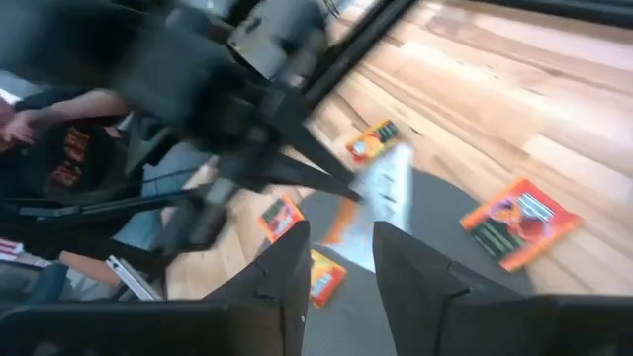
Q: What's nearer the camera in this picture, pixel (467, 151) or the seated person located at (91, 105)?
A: pixel (467, 151)
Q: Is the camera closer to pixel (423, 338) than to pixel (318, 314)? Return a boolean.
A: true
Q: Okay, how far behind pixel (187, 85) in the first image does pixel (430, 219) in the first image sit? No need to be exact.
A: 19 centimetres
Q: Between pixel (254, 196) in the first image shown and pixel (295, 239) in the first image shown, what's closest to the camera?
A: pixel (295, 239) in the first image shown
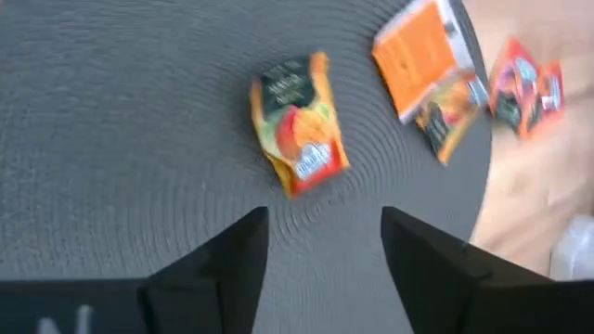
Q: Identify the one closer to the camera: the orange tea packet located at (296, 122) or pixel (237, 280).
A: pixel (237, 280)
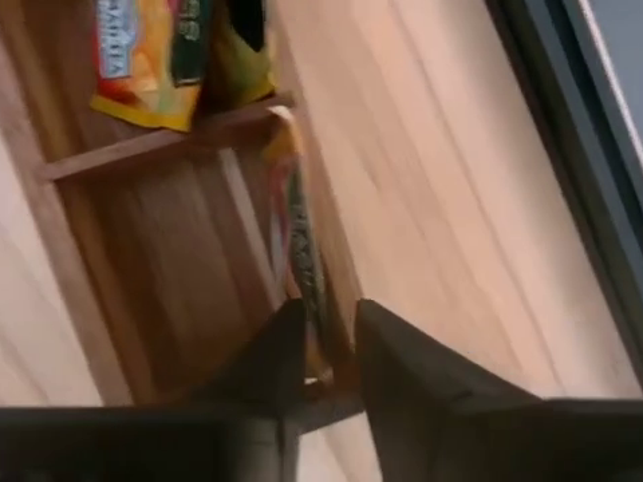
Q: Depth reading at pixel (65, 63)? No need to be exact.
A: 14 centimetres
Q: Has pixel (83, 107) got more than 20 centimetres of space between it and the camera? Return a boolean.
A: false
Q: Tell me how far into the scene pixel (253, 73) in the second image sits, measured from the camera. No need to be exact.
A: 17 centimetres
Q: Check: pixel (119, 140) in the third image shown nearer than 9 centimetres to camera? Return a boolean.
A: false
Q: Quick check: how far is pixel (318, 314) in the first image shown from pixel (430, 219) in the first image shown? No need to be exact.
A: 17 centimetres
